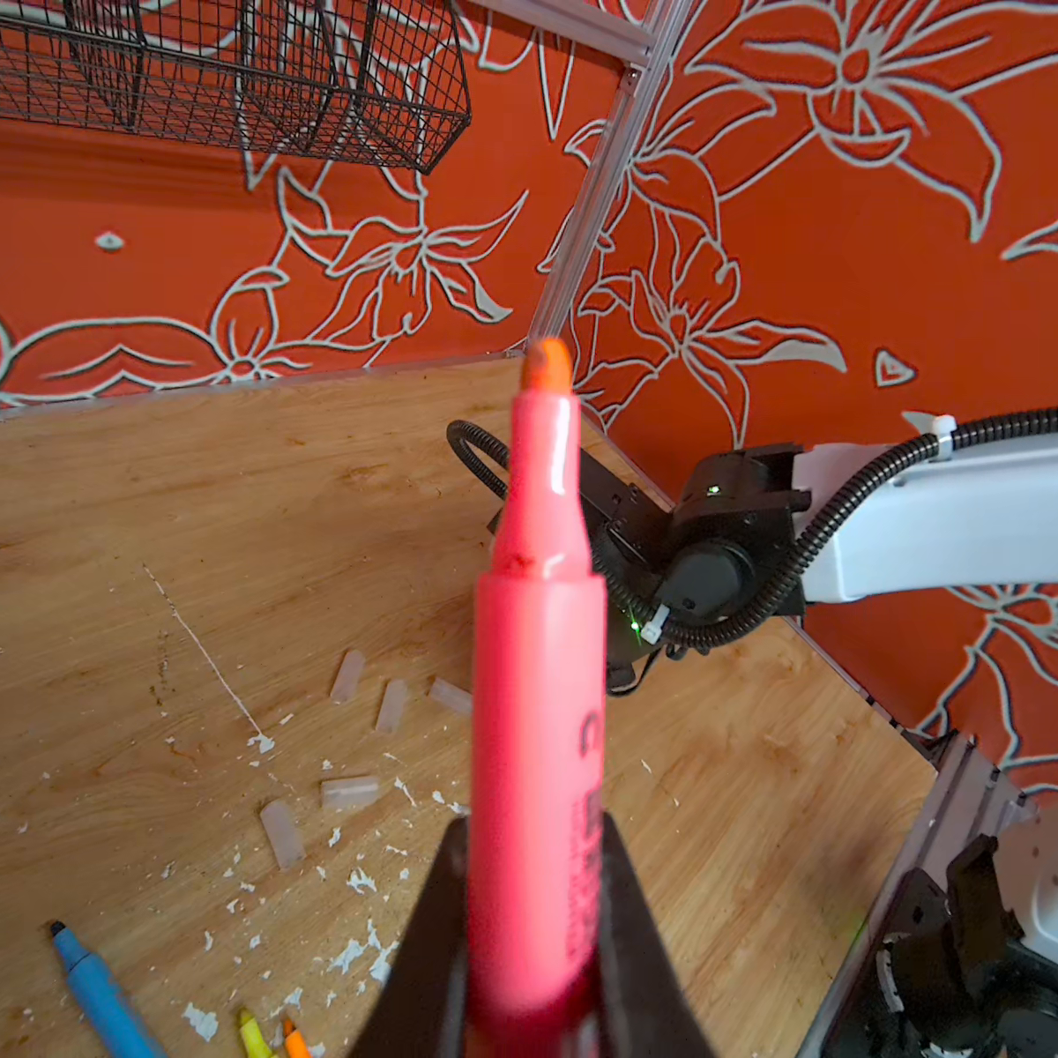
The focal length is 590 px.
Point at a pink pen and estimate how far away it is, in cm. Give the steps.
Location: (535, 824)
Edges: (475, 695), (604, 699)
Size in the image = √((604 − 475)² + (699 − 695)²) = 129 px
Physical size ≈ 1.4 cm
Distance = focal length × physical size ÷ size in the image = 590 × 1.4 ÷ 129 = 6.4 cm
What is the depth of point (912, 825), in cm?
54.9
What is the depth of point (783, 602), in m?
0.280
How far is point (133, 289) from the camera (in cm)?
55.0
